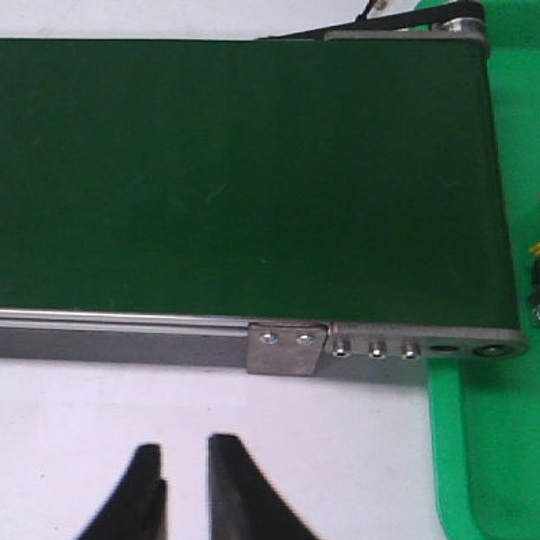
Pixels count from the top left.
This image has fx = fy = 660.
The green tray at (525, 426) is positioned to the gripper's right.
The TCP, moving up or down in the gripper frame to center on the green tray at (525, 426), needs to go 9.5 centimetres down.
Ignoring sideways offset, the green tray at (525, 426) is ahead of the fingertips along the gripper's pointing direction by 18.5 centimetres.
